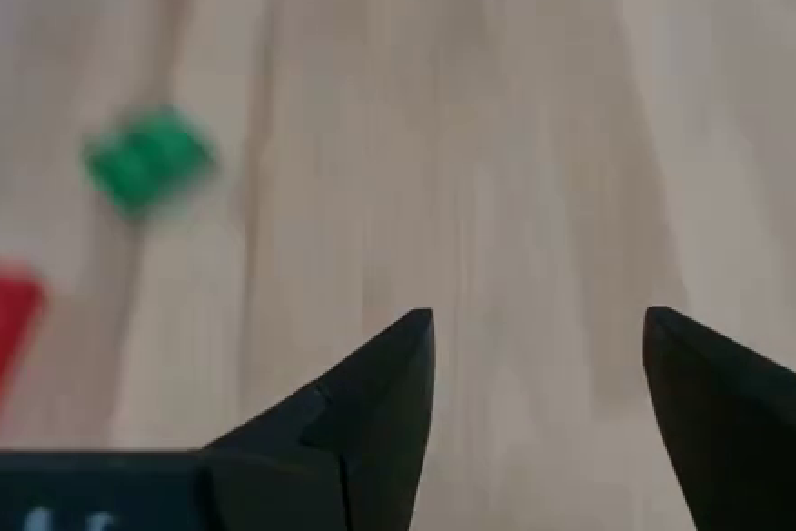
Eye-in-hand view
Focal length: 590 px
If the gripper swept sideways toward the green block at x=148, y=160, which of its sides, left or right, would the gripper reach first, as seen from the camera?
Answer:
Right
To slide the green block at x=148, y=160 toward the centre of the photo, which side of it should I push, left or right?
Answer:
Left
